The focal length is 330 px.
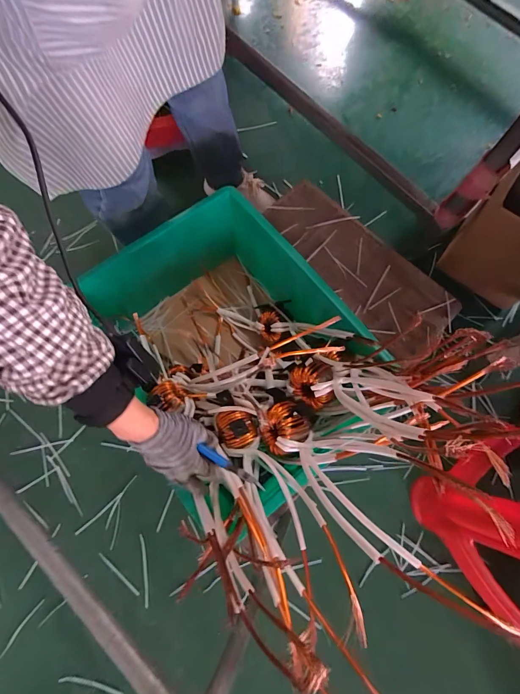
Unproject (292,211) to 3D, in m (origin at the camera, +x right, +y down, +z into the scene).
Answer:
(0.090, -0.371, 0.913)

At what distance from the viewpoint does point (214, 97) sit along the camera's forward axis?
648 mm

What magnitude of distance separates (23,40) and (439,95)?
1496mm

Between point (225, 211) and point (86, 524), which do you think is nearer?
point (225, 211)

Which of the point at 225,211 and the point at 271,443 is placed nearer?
the point at 271,443

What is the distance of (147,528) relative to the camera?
0.855 metres

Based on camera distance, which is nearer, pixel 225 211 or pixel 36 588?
pixel 225 211

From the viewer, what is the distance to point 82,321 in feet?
0.944

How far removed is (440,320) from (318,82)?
3.617ft

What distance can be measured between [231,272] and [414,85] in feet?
3.803

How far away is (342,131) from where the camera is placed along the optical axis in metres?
1.019

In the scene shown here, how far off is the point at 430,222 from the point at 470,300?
28.9 centimetres

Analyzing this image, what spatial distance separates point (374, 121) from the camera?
4.103ft

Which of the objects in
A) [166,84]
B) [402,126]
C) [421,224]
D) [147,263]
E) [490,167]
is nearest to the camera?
[166,84]

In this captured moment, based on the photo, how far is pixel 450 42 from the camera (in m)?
1.362

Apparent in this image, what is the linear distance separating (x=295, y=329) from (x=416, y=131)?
3.530 feet

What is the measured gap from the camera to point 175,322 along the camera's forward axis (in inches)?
32.46

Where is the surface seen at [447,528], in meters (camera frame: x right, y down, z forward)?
(0.438, 0.423, 0.778)

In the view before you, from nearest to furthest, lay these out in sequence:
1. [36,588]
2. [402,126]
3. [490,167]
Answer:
[490,167] < [36,588] < [402,126]

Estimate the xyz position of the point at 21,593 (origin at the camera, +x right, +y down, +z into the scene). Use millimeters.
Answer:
(-589, 609, 824)

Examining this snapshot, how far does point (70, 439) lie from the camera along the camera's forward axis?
0.879 m

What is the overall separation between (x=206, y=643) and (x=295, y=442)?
567 millimetres

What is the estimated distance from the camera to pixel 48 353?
25.2 centimetres
